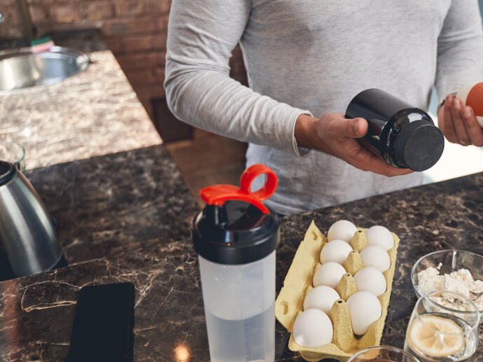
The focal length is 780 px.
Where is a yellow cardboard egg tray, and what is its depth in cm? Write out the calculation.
Location: (340, 308)
Endpoints: (314, 222), (334, 358)
Size in pixels = sqrt((334 - 314)^2 + (358 - 222)^2) = 137 px
Physical size: about 16.2 cm
Distance from the camera = focal length * physical size / size in pixels = 780 * 16.2 / 137 = 92.2 cm
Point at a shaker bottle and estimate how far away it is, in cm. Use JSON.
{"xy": [240, 272], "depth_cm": 75.2}
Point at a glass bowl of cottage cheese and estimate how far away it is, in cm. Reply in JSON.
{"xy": [462, 278], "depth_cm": 97.1}
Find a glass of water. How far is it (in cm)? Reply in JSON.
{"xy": [444, 342], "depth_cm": 80.4}
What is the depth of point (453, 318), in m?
0.83
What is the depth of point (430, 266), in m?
1.00
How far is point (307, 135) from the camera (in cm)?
108.1
